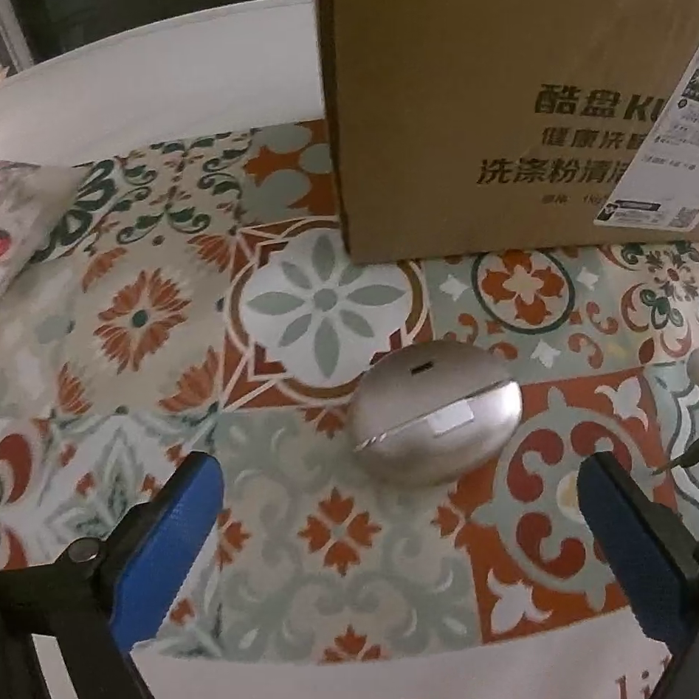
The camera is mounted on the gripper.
Does the left side of the frame lie nearer to the cardboard box at (505, 46) than the right side does?
no

If this photo were rotated 90 degrees clockwise, would the cardboard box at (505, 46) end up nearer the bottom or top?
bottom

